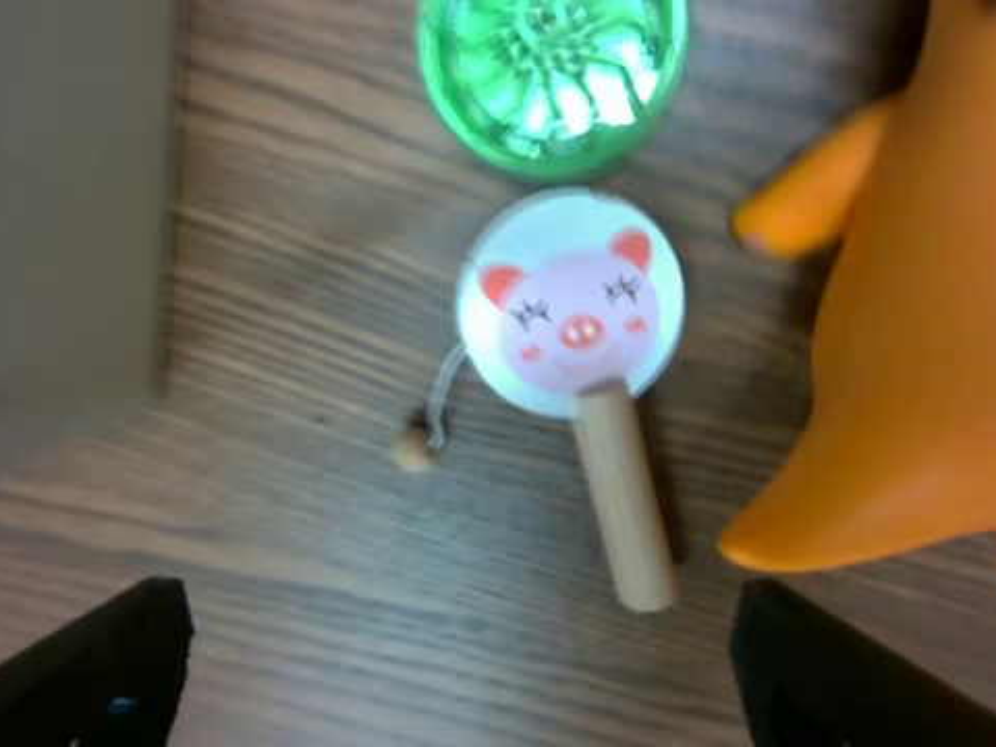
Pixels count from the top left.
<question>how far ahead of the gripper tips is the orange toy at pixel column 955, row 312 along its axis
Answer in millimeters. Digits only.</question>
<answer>24</answer>
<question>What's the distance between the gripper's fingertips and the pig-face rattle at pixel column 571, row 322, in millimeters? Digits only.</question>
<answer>72</answer>
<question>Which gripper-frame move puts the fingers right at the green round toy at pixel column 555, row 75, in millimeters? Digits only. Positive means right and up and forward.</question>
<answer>[20, 69, 68]</answer>
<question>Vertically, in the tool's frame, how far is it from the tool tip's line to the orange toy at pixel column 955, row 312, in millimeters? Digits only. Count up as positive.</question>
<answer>37</answer>
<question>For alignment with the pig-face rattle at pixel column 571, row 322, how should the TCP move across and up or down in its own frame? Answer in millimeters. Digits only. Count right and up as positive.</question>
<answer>[26, 21]</answer>
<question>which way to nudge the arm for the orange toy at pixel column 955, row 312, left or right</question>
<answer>right</answer>
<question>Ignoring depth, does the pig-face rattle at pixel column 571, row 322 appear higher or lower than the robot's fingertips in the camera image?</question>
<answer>higher</answer>
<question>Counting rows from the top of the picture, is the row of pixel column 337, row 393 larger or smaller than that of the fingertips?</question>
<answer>smaller</answer>
